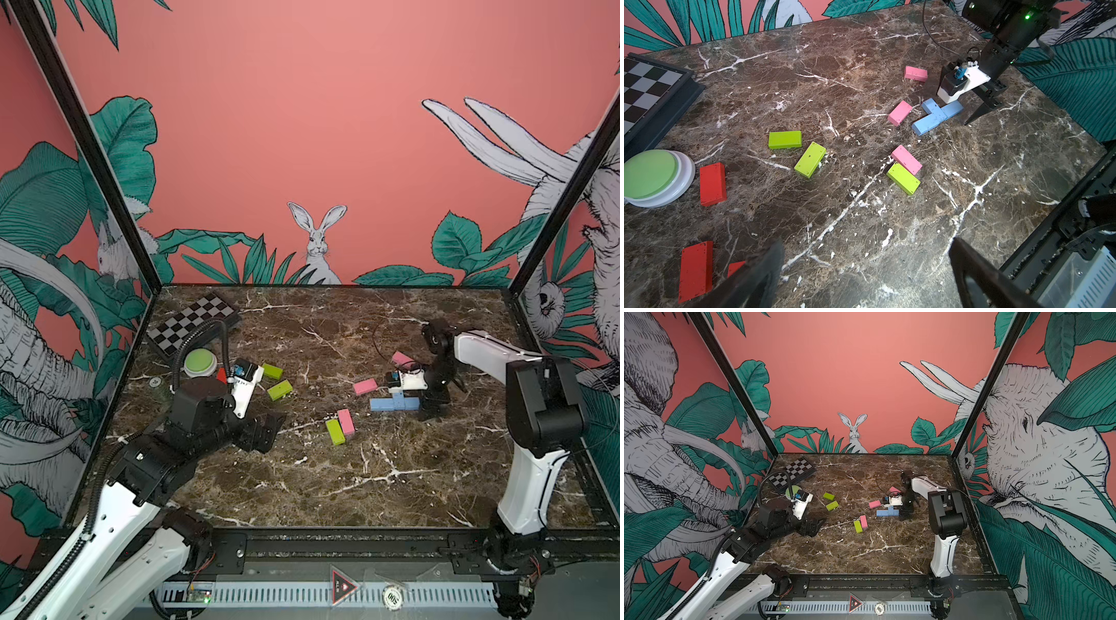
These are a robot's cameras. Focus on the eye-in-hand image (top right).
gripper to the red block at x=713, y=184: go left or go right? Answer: left
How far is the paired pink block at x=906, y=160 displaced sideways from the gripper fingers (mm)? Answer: 82 millimetres to the right
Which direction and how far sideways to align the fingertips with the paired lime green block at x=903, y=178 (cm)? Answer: 7.3 centimetres to the right
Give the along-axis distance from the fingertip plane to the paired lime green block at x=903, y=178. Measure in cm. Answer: 20.9 centimetres
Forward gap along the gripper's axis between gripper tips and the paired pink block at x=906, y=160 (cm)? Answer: 24.0 centimetres
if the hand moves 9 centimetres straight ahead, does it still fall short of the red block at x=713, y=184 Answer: yes
